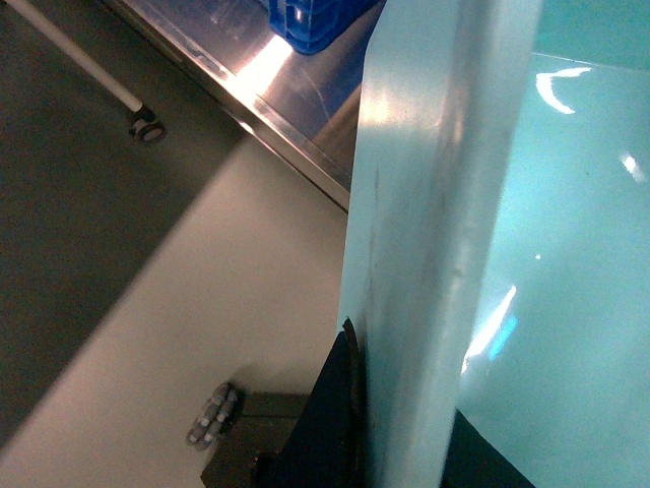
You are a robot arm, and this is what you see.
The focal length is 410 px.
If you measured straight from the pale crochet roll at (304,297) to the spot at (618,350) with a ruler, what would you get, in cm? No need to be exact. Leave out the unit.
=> no pale crochet roll in view
Could you estimate how far the caster wheel at (148,126) is from the camera, in cm? No need to be exact. Leave out the unit.
=> 94
